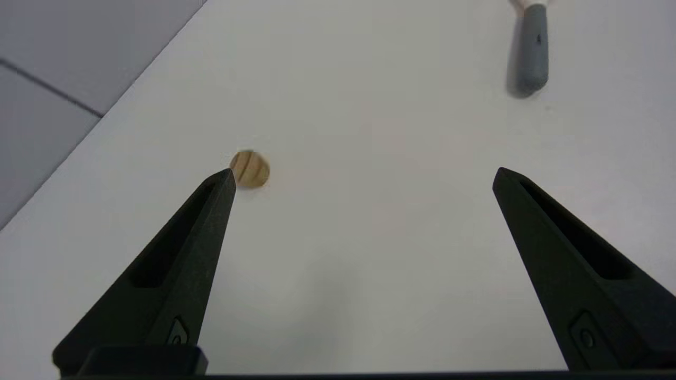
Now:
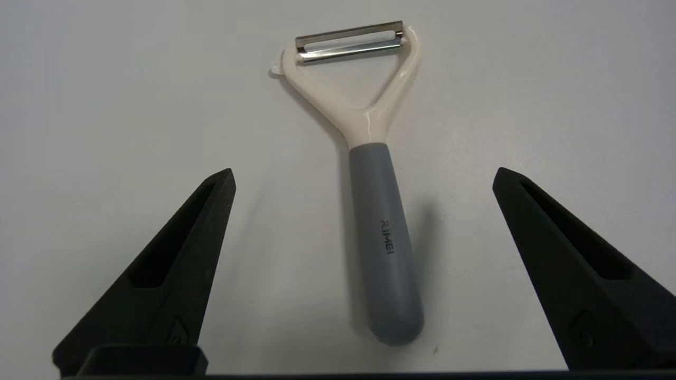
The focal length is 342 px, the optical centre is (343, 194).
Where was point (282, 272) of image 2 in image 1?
[477, 65]
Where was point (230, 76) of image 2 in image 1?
out of view
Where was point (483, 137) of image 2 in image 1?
[604, 25]
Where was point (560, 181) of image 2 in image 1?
[648, 53]
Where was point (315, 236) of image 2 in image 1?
[498, 53]
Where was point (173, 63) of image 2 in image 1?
out of view
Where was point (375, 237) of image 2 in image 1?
[535, 44]
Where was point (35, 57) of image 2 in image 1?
out of view
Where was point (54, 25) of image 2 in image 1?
out of view
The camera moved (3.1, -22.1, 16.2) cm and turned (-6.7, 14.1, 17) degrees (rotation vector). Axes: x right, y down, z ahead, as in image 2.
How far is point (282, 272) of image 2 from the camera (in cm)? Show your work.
Same point in image 1: (477, 65)
Lens distortion: small
Corrected for the turn = (477, 65) rotated by (6.7, -14.1, -17) degrees = (344, 3)
Shift in y = 3 − 272 = -269 px
Pixels from centre = 3 − 194 = -191 px
Depth = (focal length × move down − pixels from centre × move ahead) ÷ shift = (342 × (-22.1) − (-191) × 16.2) ÷ (-269) = (-7558.2 − (-3094.2)) ÷ (-269) = -4464 ÷ (-269) = 16.6 cm
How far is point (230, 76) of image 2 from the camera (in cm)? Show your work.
Same point in image 1: out of view, so can't triangulate
Estimated depth ≈ 17.4 cm
